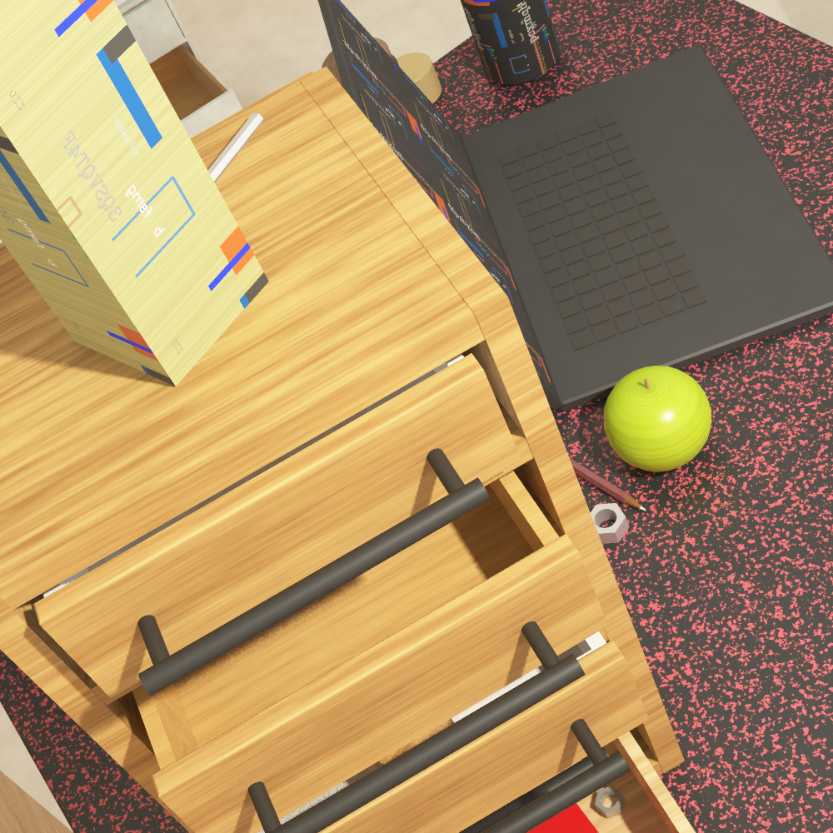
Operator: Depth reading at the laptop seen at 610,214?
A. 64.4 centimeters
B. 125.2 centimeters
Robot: B
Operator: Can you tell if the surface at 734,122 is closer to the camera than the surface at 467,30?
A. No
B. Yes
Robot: B
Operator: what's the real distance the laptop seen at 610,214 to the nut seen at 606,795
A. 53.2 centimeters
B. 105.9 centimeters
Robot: A
